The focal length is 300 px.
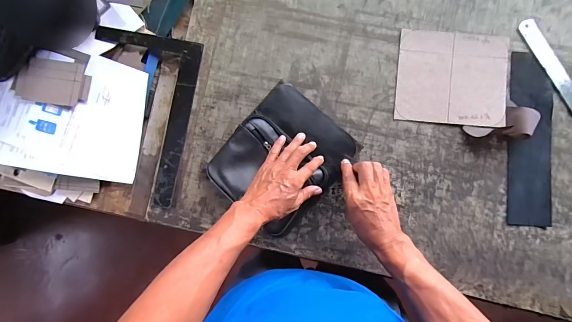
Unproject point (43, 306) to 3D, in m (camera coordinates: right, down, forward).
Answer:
(-1.193, 0.715, 1.476)

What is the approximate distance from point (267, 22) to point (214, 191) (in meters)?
0.326

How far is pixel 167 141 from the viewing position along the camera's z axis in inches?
21.72

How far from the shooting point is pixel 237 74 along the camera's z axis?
550 millimetres

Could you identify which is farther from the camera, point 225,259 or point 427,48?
point 427,48

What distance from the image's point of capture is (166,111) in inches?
22.43

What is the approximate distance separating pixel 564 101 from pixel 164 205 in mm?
743

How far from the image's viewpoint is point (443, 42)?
537mm

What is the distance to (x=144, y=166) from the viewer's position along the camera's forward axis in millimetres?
566

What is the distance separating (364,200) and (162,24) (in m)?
0.498

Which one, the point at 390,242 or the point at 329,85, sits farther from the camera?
the point at 329,85

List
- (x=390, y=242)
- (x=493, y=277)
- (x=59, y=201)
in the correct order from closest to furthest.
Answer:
(x=390, y=242), (x=493, y=277), (x=59, y=201)

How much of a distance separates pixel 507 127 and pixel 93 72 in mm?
755

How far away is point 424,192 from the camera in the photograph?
20.81 inches

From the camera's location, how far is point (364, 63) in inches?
21.34

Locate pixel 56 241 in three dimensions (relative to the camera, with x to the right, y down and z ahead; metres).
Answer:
(-1.134, 0.395, 1.477)

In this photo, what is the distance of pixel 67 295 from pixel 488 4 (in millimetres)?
2033

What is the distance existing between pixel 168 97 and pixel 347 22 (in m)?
0.364

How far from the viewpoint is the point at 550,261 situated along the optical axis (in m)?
0.520

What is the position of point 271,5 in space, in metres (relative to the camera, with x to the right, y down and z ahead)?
(-0.026, -0.291, 0.552)

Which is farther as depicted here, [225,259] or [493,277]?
[493,277]

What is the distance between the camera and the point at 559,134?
52.3 cm

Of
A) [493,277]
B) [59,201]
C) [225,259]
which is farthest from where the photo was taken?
[59,201]
